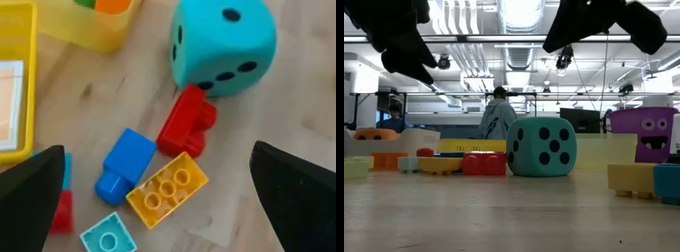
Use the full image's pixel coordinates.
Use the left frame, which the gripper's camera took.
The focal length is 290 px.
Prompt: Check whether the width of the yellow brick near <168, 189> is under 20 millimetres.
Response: No

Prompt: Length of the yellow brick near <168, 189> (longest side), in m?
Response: 0.065 metres or so.

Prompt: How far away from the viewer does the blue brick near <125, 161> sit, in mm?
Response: Maybe 233 millimetres.

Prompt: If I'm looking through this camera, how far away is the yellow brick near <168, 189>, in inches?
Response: Close to 9.4 inches.

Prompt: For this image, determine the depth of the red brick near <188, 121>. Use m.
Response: Estimated at 0.255 metres.

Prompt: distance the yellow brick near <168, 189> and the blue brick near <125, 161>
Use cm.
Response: 4.4 centimetres or so.

